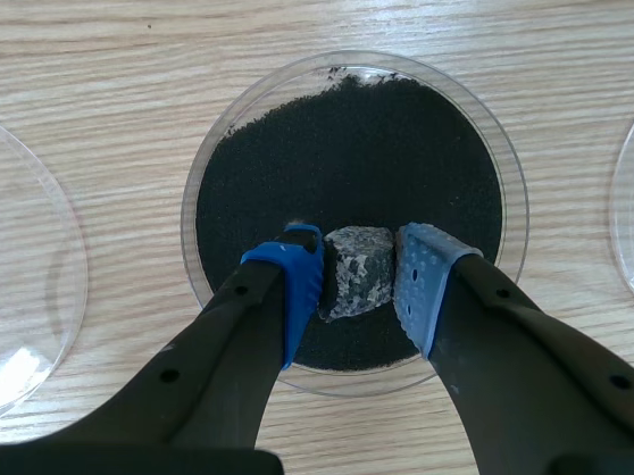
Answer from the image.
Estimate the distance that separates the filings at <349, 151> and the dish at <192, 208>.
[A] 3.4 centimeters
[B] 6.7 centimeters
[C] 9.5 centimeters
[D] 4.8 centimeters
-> D
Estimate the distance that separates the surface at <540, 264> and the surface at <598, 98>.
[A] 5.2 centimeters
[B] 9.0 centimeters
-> A
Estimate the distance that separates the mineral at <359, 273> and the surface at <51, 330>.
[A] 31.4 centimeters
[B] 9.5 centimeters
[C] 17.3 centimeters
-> B
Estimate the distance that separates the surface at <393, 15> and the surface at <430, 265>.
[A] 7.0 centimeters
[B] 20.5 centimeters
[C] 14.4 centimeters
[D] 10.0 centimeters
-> A
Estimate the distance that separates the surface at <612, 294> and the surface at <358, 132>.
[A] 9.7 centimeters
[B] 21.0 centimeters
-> A
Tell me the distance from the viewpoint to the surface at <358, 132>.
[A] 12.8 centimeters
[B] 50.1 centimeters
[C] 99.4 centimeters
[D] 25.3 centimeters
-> A
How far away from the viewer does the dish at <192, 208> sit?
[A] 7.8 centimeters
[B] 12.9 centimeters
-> B
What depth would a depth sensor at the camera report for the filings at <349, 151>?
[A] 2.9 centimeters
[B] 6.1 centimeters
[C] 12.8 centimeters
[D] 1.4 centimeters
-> C
